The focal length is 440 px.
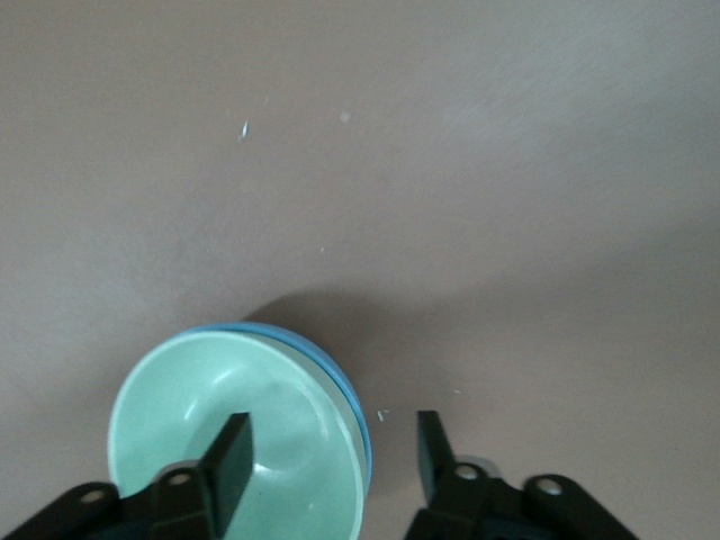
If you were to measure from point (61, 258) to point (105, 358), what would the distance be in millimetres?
67

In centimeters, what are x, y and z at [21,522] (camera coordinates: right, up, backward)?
(-22.7, -16.7, -28.8)

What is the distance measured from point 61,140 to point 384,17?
201 millimetres

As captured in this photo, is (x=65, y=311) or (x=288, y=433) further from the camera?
(x=65, y=311)

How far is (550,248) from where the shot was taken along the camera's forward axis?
9.22 inches

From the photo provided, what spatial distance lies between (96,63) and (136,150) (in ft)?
0.178

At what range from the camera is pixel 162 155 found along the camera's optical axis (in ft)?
0.824

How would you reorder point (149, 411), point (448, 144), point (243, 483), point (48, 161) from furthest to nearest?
point (48, 161) > point (448, 144) > point (149, 411) > point (243, 483)

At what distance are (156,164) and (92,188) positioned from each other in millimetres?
44

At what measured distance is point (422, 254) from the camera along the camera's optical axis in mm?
242

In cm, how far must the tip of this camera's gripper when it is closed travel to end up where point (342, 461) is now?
7.1

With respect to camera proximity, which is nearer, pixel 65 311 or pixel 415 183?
pixel 415 183

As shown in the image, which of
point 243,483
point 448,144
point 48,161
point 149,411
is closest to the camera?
point 243,483

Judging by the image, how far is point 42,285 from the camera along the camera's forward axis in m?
0.268

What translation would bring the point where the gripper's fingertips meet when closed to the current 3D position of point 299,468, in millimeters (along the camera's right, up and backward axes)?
(-24, -49, -76)

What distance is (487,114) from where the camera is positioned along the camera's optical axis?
0.230 m

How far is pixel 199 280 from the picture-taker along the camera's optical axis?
258 mm

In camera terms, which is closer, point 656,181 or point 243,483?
point 243,483

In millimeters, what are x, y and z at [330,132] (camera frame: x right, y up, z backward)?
(-18, 77, -240)

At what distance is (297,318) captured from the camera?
0.833ft

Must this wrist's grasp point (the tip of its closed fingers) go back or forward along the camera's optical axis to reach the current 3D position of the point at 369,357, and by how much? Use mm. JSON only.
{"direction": "forward", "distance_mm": 88}

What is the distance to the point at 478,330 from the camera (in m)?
0.244

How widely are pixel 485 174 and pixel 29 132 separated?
10.55 inches

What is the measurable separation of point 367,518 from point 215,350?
14.3cm

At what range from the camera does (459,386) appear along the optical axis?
249mm

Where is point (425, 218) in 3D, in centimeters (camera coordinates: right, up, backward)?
(3.5, 2.9, -24.0)

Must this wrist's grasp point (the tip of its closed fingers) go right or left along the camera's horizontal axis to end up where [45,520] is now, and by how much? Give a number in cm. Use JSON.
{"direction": "left", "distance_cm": 6.0}
